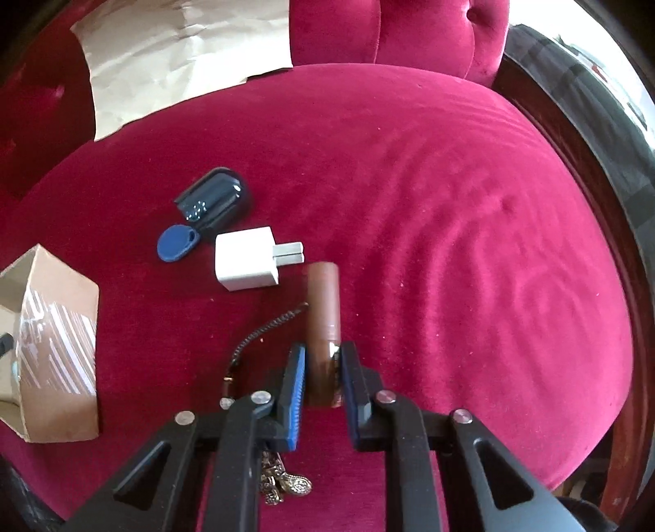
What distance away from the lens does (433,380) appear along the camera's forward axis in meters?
0.127

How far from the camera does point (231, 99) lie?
0.694 feet

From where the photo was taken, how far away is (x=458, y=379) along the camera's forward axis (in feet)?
0.418

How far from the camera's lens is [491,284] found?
0.488 ft

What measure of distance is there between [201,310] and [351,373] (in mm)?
96

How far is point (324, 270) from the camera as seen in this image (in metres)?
0.122

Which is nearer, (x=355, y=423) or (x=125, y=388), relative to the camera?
(x=355, y=423)

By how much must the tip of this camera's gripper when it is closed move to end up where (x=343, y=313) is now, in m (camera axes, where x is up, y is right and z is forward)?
(0.020, 0.010, 0.009)

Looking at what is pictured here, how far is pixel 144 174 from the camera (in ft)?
0.570

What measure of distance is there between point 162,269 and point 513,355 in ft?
0.813

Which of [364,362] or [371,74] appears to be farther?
[371,74]

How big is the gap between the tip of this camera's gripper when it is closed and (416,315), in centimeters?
5.7

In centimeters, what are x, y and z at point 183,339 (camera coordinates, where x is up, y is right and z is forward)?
(-3.3, -8.4, 13.0)

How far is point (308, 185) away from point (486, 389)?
181 millimetres

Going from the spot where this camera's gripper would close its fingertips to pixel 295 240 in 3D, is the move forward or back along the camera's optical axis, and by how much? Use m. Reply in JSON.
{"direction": "forward", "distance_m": 0.022}

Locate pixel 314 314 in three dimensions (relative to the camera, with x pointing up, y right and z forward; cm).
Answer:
(-1.4, -0.5, 11.7)

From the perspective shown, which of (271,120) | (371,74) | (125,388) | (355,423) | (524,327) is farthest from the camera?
(371,74)

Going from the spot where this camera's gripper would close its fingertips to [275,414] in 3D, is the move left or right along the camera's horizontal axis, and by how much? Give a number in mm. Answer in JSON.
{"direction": "left", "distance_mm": 17}

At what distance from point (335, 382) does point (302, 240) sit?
0.086 m

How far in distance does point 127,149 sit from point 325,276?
0.918ft

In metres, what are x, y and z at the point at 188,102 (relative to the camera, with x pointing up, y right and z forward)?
(0.224, -0.167, 0.217)

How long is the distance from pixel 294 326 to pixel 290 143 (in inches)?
5.72

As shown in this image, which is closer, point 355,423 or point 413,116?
point 355,423

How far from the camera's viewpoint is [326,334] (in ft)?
0.372

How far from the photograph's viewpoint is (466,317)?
140 millimetres

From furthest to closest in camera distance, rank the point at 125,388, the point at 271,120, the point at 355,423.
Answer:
the point at 271,120 > the point at 125,388 > the point at 355,423

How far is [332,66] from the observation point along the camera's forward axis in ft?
0.803
